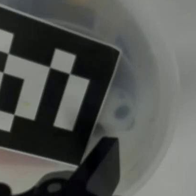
Out of the surface at column 75, row 5 and the surface at column 180, row 154, which is closer in?
a. the surface at column 75, row 5 b. the surface at column 180, row 154

a. the surface at column 75, row 5

Guess how far the surface at column 163, row 129 is from the lens.
a. 1.5 inches b. 4.9 inches c. 2.7 inches d. 9.1 inches

d. 9.1 inches

Compare the surface at column 173, row 188 with the surface at column 94, row 174: which one is closer to the camera?
a. the surface at column 173, row 188 b. the surface at column 94, row 174

b. the surface at column 94, row 174

Distance of the surface at column 104, row 30 relative to the surface at column 163, row 129?
a. 3.0 inches b. 5.5 inches

a. 3.0 inches

